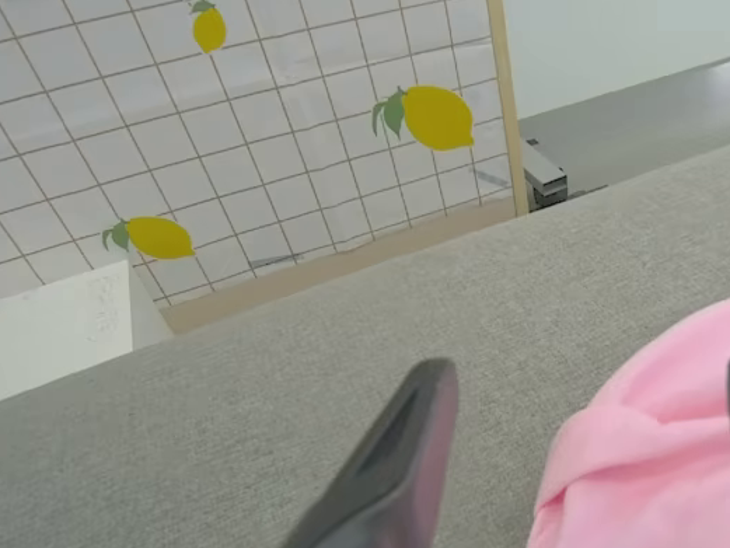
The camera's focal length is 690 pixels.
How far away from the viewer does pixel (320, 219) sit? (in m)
0.868
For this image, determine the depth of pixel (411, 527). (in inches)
3.3
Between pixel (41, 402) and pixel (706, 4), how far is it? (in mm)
1064
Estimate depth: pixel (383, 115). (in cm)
81.8
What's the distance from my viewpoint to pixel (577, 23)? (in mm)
982
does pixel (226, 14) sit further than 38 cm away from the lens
Yes.
